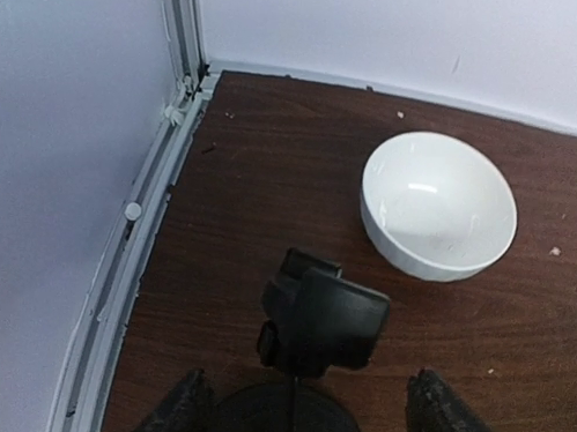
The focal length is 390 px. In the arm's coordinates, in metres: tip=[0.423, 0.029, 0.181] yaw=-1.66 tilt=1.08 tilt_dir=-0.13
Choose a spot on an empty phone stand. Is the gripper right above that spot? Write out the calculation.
Empty phone stand: at (320, 319)
Where the gripper would land: (293, 421)
Gap right in the picture ≈ 0.002 m
Gap up in the picture ≈ 0.018 m
Picture right, in the arm's axes = (cos(yaw), sin(yaw)) = (cos(-1.66), sin(-1.66)) = (-0.089, -0.996)
Picture up, in the arm's axes = (-sin(yaw), cos(yaw)) = (0.996, -0.089)
Move = gap right × picture right + gap up × picture up = 0.002 × (-0.089, -0.996) + 0.018 × (0.996, -0.089) = (0.018, -0.004) m
New position = tip + move = (0.423, 0.029) + (0.018, -0.004) = (0.441, 0.025) m
Length of the move = √(0.018² + (-0.004)²) = 0.018 m
Lined up (within 0.02 m)? 0.018 < 0.02, so yes
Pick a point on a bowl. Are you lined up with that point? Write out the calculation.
Bowl: at (438, 205)
Where the gripper would land: (293, 421)
Gap right in the picture ≈ 0.116 m
Gap up in the picture ≈ 0.165 m
Picture right, in the arm's axes = (cos(yaw), sin(yaw)) = (cos(-1.66), sin(-1.66)) = (-0.089, -0.996)
Picture up, in the arm's axes = (-sin(yaw), cos(yaw)) = (0.996, -0.089)
Move = gap right × picture right + gap up × picture up = 0.116 × (-0.089, -0.996) + 0.165 × (0.996, -0.089) = (0.154, -0.130) m
New position = tip + move = (0.423, 0.029) + (0.154, -0.130) = (0.577, -0.101) m
Length of the move = √(0.154² + (-0.130)²) = 0.202 m
Lined up (within 0.02 m)? 0.202 ≥ 0.02, so no
